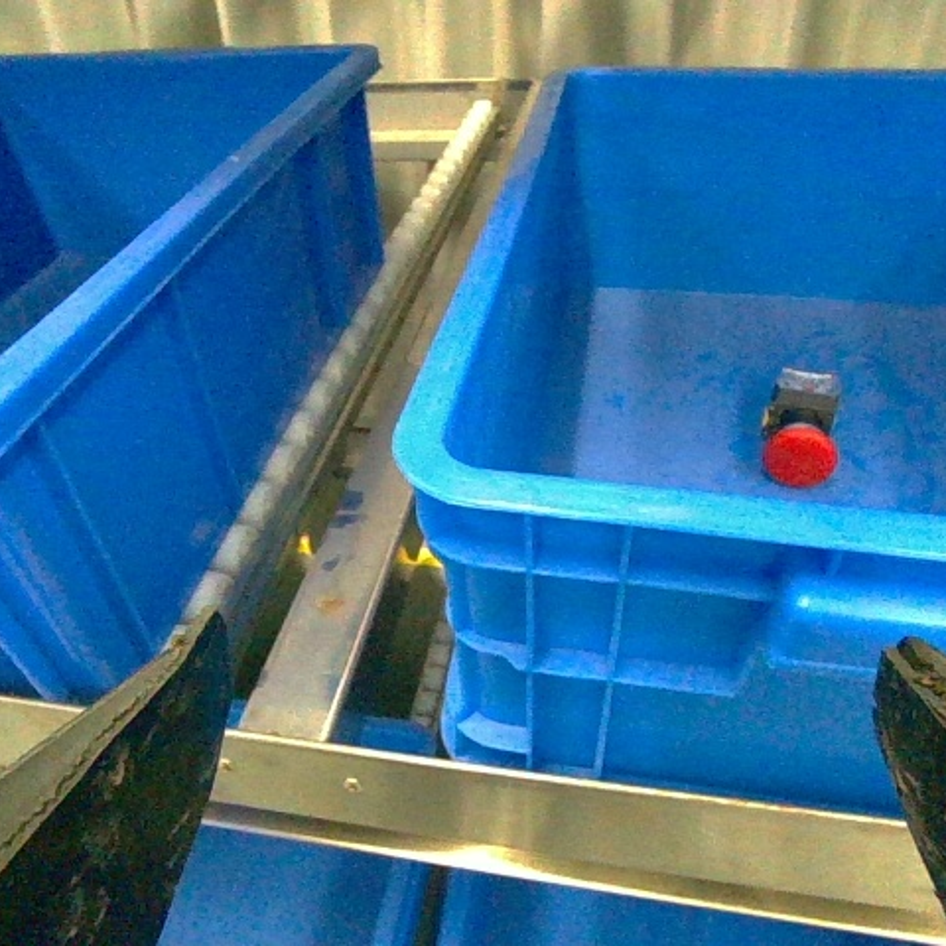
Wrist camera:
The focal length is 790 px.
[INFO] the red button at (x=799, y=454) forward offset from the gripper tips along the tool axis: 0.317 meters
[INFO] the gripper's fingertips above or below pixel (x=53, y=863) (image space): above
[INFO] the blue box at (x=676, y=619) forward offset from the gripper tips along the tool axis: 0.099 meters
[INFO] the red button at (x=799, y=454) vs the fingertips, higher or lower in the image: higher
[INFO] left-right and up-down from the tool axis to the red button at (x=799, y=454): 0.167 meters to the right, 0.140 meters down
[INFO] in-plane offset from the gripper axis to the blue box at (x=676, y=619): 0.046 meters to the right, 0.077 meters down
